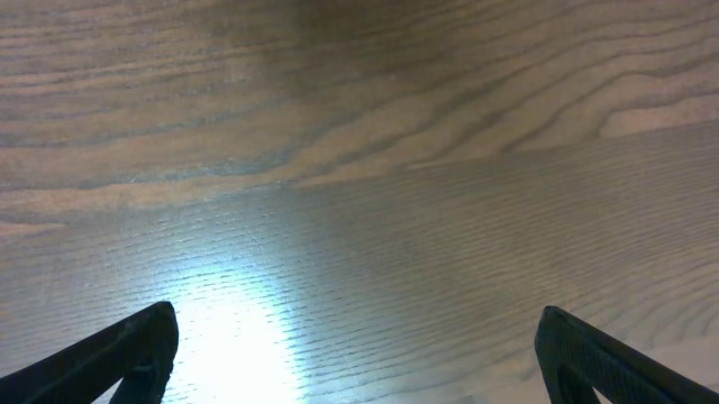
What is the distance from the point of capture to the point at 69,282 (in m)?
0.222

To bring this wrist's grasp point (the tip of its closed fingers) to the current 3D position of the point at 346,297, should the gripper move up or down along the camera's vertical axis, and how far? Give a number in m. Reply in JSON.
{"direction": "down", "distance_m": 0.032}

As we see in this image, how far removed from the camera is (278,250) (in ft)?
0.783

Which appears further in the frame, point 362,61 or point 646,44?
point 646,44

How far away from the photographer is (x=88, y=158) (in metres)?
0.213

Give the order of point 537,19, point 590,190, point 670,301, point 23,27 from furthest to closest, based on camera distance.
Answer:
1. point 670,301
2. point 590,190
3. point 537,19
4. point 23,27

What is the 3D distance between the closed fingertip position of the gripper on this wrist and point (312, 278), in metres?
0.154

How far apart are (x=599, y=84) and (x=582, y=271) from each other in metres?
0.138

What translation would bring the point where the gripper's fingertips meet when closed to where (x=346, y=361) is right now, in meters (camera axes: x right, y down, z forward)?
(-0.007, 0.080, 0.163)

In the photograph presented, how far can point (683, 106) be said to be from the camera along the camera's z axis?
0.269 meters

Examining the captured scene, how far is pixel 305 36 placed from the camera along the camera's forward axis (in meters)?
0.222

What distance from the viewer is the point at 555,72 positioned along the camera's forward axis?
24.9 centimetres

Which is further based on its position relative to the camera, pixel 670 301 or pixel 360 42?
pixel 670 301

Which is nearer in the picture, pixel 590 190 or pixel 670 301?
pixel 590 190

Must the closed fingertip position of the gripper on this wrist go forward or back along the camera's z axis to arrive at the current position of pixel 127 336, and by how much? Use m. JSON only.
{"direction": "back", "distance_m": 0.020}

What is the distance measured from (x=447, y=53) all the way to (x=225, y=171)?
0.161m

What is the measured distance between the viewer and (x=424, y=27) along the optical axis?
0.760 feet

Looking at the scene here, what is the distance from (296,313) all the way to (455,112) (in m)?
0.173

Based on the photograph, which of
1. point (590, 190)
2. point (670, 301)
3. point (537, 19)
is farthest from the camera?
point (670, 301)

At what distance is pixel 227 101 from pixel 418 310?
0.189 meters

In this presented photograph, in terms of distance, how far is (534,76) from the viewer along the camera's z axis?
248mm

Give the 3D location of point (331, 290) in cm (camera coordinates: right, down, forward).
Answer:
(-1.6, 6.1, 24.8)

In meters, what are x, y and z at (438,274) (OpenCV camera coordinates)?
(0.059, 0.052, 0.259)

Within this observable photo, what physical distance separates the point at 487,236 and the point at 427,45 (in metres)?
0.137

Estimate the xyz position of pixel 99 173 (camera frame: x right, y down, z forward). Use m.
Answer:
(-0.153, -0.016, 0.216)

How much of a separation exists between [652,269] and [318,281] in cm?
26.4

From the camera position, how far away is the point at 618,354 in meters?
0.069
